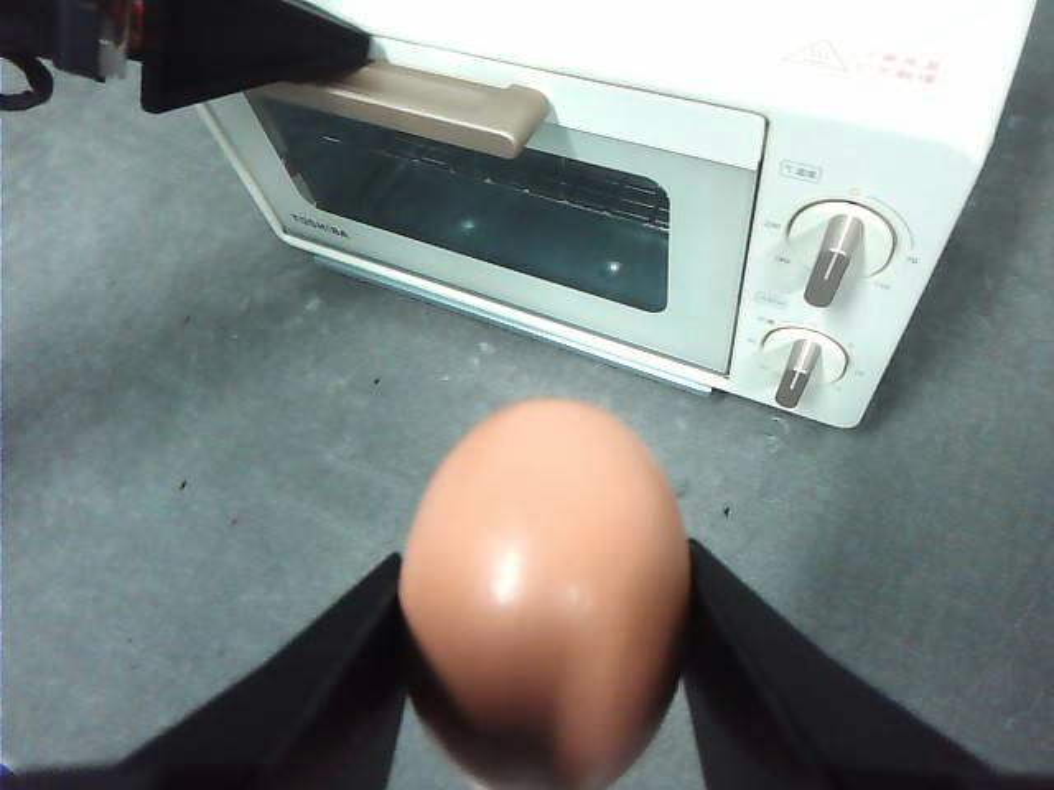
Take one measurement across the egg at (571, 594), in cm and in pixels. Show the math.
Actual size ≈ 3.9 cm
Edges: (399, 594), (687, 594)
Size in the image = 687 - 399 = 288 px
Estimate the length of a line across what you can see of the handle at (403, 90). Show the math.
Actual size ≈ 2.5 cm
Edges: (394, 128), (409, 67)
Size in the image = √((409 - 394)² + (128 - 67)²) = 63 px
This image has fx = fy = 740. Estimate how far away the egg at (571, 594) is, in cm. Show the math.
Depth = focal length × actual size / size in the image = 740 × 3.9 / 288 = 10.0 cm
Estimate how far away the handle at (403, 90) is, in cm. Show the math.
Depth = focal length × actual size / size in the image = 740 × 2.5 / 63 = 29.4 cm
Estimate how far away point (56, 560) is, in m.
0.412
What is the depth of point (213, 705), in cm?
7.7
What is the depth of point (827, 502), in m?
0.374
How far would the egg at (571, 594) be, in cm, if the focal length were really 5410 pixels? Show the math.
Depth = focal length × actual size / size in the image = 5410 × 3.9 / 288 = 73.3 cm
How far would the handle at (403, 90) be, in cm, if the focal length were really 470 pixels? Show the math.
Depth = focal length × actual size / size in the image = 470 × 2.5 / 63 = 18.7 cm
